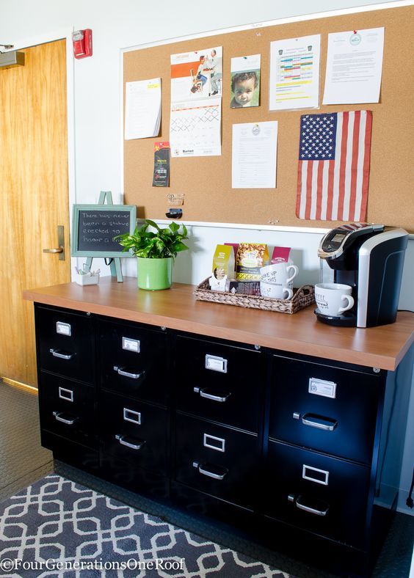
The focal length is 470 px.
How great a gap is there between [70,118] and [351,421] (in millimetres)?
2158

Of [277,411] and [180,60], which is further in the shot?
[180,60]

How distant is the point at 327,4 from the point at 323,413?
1.52 meters

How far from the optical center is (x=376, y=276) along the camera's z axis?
1530mm

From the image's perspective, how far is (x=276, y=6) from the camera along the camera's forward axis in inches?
75.8

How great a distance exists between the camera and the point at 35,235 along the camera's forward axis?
2918 mm

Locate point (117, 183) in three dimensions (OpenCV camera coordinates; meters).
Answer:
(-0.47, -0.56, 2.51)

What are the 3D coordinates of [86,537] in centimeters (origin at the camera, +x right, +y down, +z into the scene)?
(-45, 93, 178)

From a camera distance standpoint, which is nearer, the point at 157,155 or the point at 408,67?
the point at 408,67

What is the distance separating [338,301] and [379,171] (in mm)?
594

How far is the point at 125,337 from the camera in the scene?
6.03ft

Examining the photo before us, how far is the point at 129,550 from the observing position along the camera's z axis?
67.5 inches

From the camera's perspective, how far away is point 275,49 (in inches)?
76.7

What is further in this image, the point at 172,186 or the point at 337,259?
the point at 172,186

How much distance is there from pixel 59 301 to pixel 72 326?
118 mm

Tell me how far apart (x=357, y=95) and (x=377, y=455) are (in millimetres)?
1292

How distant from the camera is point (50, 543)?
68.8 inches

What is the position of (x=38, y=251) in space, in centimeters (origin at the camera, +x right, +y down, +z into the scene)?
(-104, -23, 292)

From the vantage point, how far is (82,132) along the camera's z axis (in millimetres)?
2590

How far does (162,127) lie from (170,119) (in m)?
0.06

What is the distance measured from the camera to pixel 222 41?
2070mm

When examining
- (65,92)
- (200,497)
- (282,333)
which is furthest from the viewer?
(65,92)

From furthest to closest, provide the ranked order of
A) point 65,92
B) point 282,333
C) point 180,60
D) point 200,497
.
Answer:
point 65,92
point 180,60
point 200,497
point 282,333
